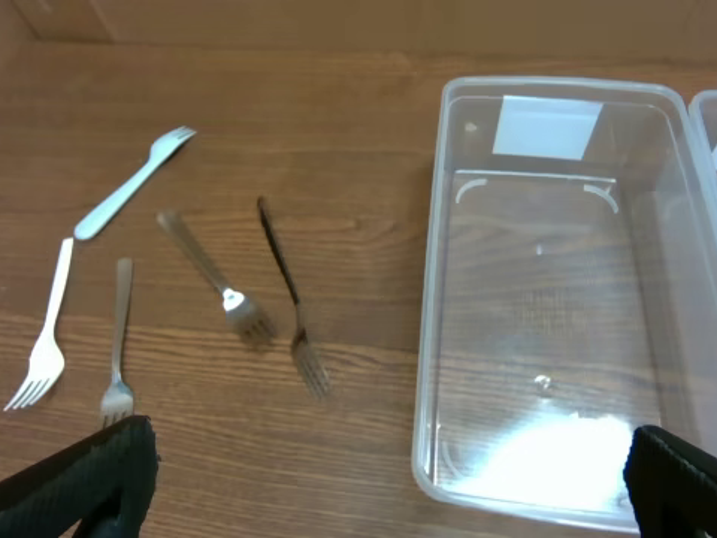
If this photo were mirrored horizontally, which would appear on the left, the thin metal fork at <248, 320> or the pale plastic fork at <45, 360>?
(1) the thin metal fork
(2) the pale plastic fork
1
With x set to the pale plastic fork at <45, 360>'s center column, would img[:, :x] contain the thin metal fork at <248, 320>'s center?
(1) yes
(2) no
2
